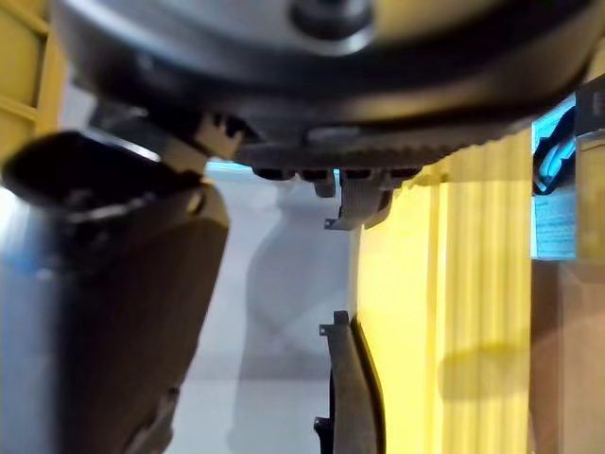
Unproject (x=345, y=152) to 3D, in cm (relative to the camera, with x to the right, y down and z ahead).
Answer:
(0.8, -1.7, 6.1)

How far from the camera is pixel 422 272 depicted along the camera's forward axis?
0.430 ft

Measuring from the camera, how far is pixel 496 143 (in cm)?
12.0

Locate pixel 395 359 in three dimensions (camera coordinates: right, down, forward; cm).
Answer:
(5.1, 7.4, 16.8)

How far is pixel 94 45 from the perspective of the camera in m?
0.045

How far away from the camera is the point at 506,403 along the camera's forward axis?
123mm

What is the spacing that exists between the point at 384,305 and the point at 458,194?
4.14 inches

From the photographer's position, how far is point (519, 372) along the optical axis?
123 mm

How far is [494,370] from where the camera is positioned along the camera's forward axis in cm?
12.2

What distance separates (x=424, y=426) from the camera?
129 mm

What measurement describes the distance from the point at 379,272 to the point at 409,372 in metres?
0.087

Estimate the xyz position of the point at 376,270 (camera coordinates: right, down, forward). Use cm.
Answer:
(5.6, 3.2, 23.9)

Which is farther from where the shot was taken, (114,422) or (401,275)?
(401,275)

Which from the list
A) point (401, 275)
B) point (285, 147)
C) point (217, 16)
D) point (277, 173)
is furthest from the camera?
point (401, 275)

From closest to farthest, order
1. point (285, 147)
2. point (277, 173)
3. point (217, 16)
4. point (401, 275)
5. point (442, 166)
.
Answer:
1. point (217, 16)
2. point (285, 147)
3. point (277, 173)
4. point (442, 166)
5. point (401, 275)

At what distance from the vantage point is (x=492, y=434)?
0.124m

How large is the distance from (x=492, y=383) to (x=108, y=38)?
16.4 cm

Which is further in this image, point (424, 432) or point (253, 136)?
point (424, 432)

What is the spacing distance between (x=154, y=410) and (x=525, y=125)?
3.82 inches

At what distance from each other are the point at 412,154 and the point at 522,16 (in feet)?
0.091

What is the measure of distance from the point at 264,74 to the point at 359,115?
17mm

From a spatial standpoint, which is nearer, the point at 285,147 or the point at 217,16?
the point at 217,16

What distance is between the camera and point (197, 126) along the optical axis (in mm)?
52
